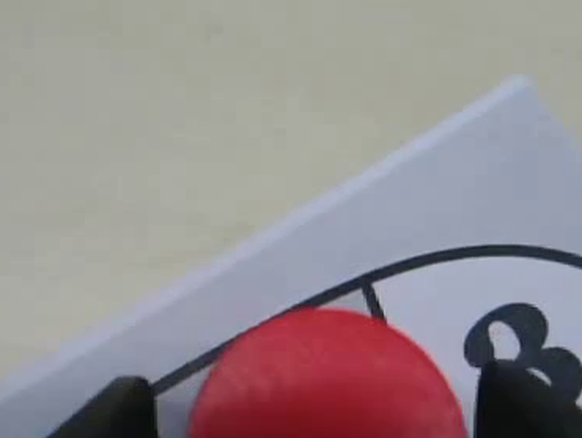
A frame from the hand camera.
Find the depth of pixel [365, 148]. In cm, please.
16.3
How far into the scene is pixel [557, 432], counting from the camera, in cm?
9.1
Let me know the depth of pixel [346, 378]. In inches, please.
3.7
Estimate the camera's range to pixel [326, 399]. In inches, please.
3.7
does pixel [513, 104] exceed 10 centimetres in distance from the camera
Yes
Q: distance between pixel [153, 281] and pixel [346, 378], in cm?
6.8
